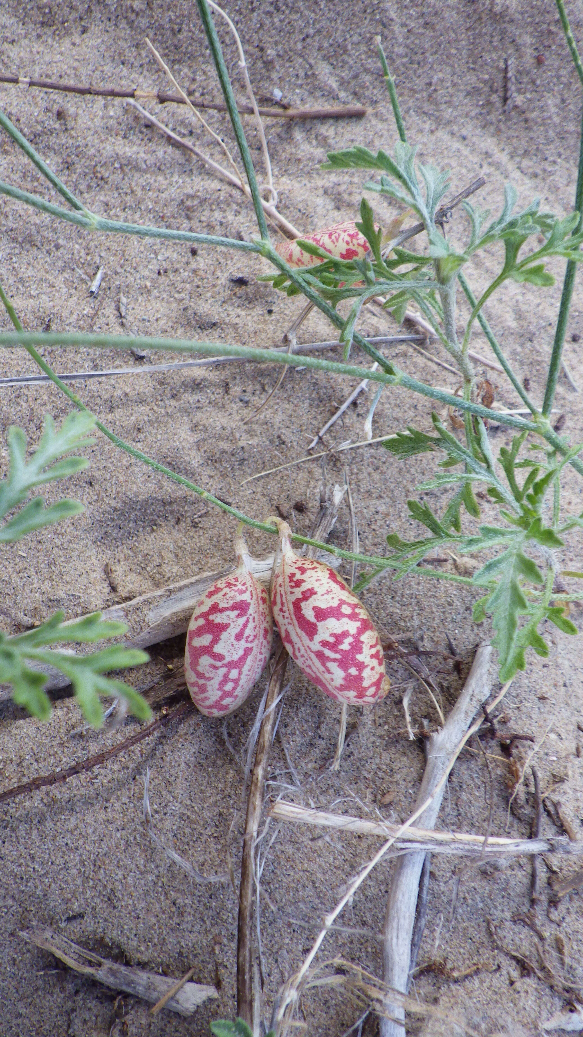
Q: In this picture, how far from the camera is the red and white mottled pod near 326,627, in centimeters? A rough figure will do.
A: Roughly 13 centimeters.
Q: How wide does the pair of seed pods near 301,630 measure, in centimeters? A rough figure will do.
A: My estimate is 3 centimeters.
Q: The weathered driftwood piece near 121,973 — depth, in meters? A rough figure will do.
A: 0.13 meters, roughly.
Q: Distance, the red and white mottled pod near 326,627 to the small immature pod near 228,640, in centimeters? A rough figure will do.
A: Somewhere around 2 centimeters.
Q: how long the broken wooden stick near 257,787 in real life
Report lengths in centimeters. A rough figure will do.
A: It's about 10 centimeters long.
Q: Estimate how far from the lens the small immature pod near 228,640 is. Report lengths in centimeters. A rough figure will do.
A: The depth is 13 centimeters.
